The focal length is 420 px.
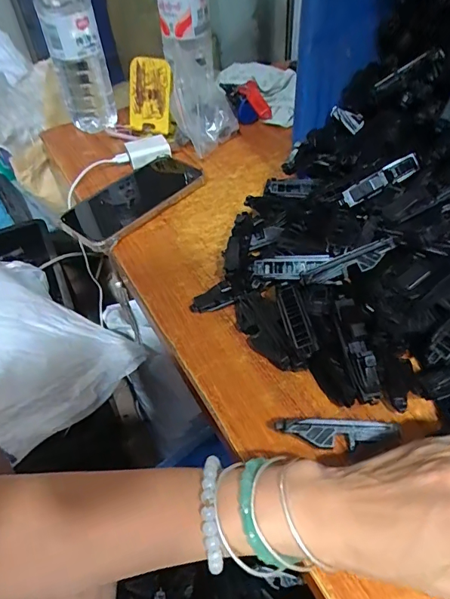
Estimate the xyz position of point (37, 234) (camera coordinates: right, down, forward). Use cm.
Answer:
(-43.2, -15.0, 97.3)

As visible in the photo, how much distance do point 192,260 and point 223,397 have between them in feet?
0.522

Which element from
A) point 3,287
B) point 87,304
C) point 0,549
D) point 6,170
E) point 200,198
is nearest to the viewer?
point 0,549

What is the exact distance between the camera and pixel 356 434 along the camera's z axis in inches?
10.99

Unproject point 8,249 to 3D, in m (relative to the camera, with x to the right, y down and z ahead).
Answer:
(-0.500, -0.116, 0.977)

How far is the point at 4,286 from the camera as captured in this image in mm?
739

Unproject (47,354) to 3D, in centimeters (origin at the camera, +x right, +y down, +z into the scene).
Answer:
(-26.9, 8.4, 64.1)

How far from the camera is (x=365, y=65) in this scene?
43.9 cm

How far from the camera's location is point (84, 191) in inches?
21.72

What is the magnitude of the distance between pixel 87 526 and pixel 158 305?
0.635 ft

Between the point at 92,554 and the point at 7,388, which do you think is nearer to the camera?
the point at 92,554

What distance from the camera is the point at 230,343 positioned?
352 millimetres

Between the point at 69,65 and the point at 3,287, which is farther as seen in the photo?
the point at 3,287

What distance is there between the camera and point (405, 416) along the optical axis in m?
0.302

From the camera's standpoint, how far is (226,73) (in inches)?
25.55

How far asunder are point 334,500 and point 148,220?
342 millimetres

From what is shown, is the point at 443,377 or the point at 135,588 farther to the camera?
the point at 135,588

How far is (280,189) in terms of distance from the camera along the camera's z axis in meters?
0.461

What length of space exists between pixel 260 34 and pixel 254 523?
1.619 metres

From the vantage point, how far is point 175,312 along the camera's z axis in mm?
375

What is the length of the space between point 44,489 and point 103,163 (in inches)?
16.60

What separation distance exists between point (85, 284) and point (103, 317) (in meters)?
0.646

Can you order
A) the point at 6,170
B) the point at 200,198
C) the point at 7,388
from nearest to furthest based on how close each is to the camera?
the point at 200,198, the point at 7,388, the point at 6,170
